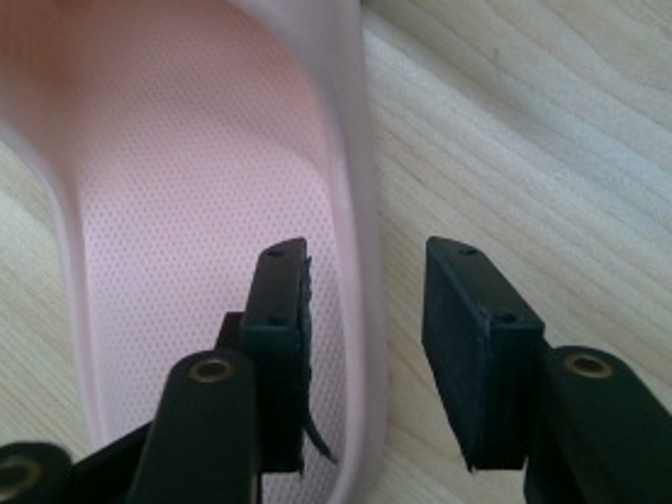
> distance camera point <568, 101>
16.9 cm.
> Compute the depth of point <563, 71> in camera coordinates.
16.9 cm.
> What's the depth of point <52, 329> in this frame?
17.3 cm.
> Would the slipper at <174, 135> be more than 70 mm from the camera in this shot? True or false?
True.
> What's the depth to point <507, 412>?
7.7 cm.
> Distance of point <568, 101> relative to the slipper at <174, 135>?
12.3 cm.
